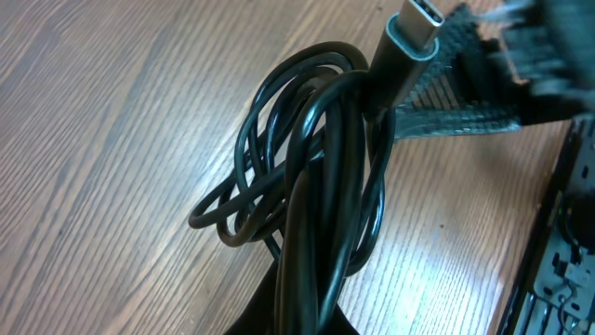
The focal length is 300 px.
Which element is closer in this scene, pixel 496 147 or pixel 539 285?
pixel 539 285

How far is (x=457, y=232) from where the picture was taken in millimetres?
346

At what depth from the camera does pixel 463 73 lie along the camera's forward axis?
0.466 ft

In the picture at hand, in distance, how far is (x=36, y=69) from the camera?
0.31m

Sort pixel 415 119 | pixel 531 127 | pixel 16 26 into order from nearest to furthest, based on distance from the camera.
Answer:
pixel 415 119 < pixel 16 26 < pixel 531 127

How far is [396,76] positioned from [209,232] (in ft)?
0.88

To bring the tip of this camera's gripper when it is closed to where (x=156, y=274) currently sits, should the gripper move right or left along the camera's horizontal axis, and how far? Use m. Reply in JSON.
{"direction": "left", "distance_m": 0.138}

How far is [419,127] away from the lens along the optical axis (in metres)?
0.14

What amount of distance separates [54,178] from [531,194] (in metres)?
0.53

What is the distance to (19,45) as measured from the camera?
0.31 metres

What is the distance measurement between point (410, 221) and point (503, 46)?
0.763ft

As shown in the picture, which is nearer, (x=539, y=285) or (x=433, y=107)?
(x=433, y=107)

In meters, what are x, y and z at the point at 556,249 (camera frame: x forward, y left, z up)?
(0.328, -0.282, -0.090)

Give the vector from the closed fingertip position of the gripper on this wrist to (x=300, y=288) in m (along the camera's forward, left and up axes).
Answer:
(-0.028, -0.001, 0.007)

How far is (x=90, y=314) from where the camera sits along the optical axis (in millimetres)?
282

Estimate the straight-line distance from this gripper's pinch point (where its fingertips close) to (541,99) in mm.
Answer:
134

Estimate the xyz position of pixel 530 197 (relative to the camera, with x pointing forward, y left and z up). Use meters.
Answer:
(0.366, -0.284, -0.037)

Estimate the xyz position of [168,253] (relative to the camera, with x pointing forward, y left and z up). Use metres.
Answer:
(0.299, 0.129, -0.085)

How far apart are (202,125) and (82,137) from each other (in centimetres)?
11.9

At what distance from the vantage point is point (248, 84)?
33.6 cm

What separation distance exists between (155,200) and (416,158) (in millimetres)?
290

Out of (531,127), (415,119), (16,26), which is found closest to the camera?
(415,119)

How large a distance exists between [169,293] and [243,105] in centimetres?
20.6

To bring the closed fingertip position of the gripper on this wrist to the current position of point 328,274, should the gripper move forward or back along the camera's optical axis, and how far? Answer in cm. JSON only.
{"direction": "back", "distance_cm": 1.9}

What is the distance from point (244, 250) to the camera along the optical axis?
310mm

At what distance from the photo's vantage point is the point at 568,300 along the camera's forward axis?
1.049 feet

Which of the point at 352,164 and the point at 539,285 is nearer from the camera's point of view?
the point at 352,164
